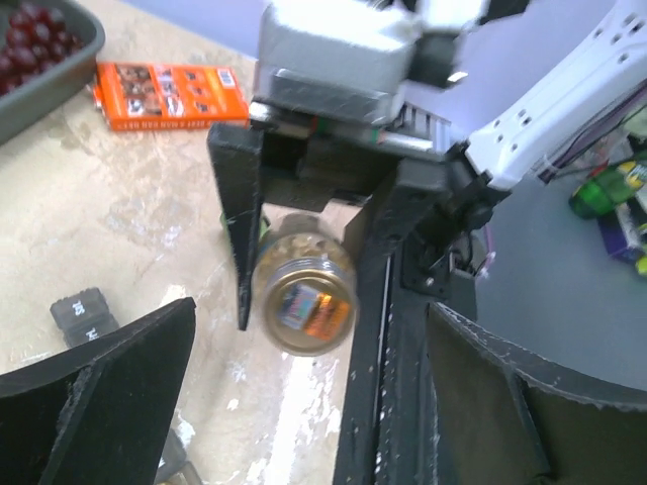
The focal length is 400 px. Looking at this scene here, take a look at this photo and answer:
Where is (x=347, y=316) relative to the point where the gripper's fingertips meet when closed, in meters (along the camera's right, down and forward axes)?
(0.015, 0.005, 0.015)

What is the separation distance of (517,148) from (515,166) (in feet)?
0.067

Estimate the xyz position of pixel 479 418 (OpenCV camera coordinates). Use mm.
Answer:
(37, 43, 96)

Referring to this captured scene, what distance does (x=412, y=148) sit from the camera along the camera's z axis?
0.564 feet

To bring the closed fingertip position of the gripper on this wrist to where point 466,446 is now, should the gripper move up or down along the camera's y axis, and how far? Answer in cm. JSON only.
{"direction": "down", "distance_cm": 2.9}

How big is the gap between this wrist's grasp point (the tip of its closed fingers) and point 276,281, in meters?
0.018

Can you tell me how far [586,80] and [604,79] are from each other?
1.3cm

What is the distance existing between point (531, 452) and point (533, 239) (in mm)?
646

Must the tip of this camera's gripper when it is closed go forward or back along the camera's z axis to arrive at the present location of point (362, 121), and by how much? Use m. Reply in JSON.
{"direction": "back", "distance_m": 0.029}

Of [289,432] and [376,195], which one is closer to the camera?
[376,195]

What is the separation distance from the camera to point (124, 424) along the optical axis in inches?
3.78

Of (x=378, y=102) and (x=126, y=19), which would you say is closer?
(x=378, y=102)

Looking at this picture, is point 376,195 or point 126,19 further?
point 126,19

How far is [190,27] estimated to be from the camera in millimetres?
672

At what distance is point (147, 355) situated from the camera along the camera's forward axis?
10.8 cm

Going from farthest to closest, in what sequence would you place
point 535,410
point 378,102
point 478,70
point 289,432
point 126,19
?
point 478,70
point 126,19
point 289,432
point 378,102
point 535,410

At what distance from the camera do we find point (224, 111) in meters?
0.525

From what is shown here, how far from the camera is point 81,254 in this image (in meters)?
0.384

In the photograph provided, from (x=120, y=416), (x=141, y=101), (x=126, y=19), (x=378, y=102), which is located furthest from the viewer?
(x=126, y=19)

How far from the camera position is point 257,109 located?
163 mm

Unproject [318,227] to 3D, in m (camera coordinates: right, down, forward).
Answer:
(-0.006, -0.009, 0.209)

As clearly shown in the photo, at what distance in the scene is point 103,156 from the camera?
1.479 ft

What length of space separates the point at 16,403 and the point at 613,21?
454mm

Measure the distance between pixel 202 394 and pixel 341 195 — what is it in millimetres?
243

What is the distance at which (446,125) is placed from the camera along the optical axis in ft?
2.448

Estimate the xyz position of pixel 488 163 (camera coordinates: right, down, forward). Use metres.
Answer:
(0.170, -0.088, 0.420)

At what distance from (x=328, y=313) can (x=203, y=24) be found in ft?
2.231
